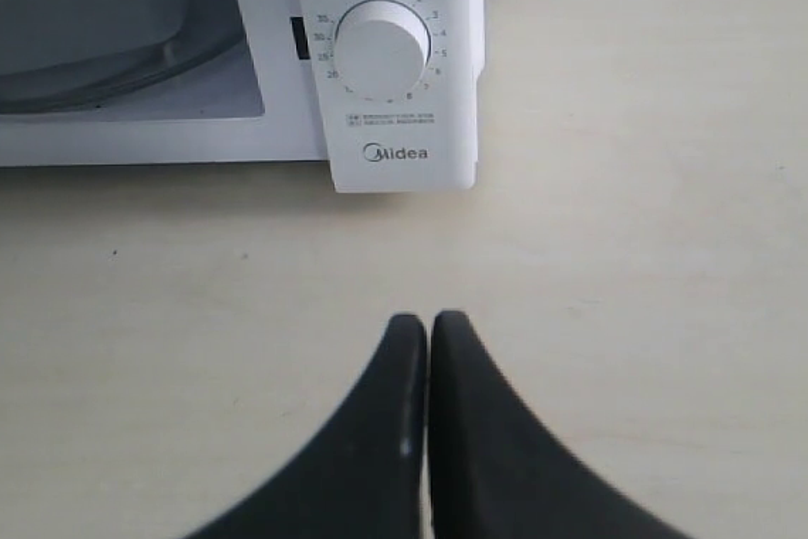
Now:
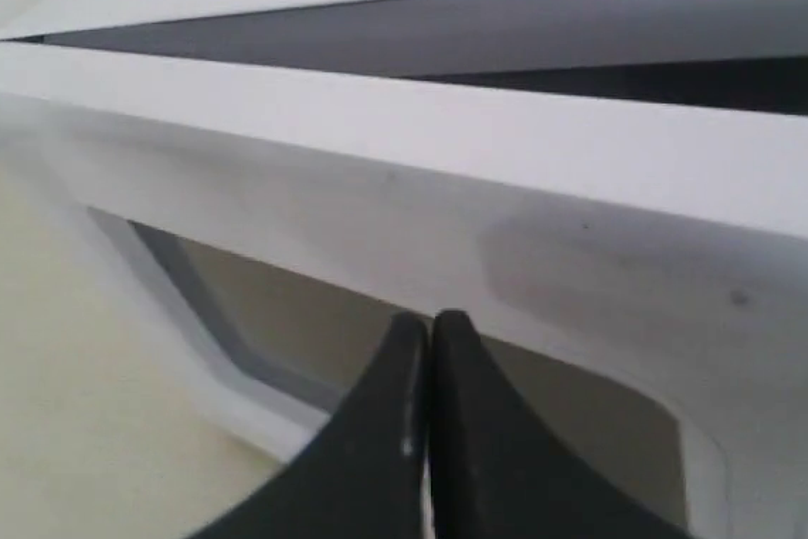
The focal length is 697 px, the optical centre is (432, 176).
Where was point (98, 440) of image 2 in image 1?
out of view
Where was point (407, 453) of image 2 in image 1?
on the gripper
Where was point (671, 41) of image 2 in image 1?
out of view
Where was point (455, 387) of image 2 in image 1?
on the gripper
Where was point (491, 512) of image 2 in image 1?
on the gripper
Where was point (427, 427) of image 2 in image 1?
on the gripper
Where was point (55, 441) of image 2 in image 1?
out of view
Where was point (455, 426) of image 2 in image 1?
on the gripper
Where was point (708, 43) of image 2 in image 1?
out of view
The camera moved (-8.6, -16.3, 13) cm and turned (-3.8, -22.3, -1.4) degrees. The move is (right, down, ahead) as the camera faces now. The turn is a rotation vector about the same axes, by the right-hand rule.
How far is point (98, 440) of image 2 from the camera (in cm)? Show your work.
In image 1: out of view, so can't triangulate
Estimated depth ≈ 44.9 cm
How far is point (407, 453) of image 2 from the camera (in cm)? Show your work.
In image 1: it moves with the camera, so can't triangulate
Estimated depth ≈ 7.5 cm
